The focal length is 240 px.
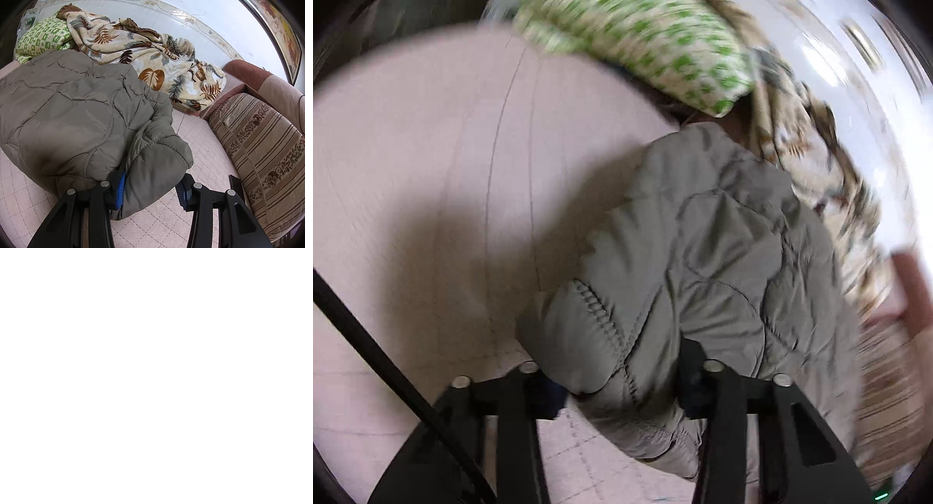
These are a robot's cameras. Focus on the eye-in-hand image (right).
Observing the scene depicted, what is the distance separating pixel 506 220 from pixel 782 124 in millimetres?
461

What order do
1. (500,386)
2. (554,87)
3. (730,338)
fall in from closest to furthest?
(500,386), (730,338), (554,87)

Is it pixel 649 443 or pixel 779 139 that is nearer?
pixel 649 443

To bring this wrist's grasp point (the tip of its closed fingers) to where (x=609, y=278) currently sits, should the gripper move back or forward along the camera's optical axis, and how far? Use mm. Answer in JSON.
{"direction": "back", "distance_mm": 30}

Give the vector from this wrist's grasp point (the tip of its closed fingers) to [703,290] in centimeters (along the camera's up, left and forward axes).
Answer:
(1.4, -5.4, 1.8)

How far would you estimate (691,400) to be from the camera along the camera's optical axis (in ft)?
0.223

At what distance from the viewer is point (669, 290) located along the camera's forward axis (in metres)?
0.127

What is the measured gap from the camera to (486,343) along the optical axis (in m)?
0.118

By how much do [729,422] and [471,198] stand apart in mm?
195

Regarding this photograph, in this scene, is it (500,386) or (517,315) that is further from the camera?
(517,315)

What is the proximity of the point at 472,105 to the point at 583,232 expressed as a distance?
0.648 ft

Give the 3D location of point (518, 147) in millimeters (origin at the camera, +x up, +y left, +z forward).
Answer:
(106, 99, 195)

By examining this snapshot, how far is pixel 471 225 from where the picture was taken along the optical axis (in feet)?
0.465

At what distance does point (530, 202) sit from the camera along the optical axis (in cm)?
17.7

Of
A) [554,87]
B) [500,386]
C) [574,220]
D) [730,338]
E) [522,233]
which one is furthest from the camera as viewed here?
[554,87]

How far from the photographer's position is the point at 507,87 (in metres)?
0.225

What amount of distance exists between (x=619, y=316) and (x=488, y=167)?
166 millimetres

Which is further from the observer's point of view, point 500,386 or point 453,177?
point 453,177

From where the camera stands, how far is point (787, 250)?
17.8 centimetres

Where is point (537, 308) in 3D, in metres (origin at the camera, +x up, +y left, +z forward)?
(-0.019, 0.032, 0.086)

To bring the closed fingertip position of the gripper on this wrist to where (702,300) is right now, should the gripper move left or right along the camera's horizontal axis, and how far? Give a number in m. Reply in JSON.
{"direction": "right", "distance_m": 0.052}

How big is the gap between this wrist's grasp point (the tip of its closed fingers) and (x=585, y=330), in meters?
0.051

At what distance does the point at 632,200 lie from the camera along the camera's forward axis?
0.447ft

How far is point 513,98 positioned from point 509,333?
0.267 metres

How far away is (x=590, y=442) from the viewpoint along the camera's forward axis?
122mm

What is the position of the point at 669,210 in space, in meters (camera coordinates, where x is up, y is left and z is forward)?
(0.032, -0.032, 0.155)

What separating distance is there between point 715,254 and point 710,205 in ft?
0.148
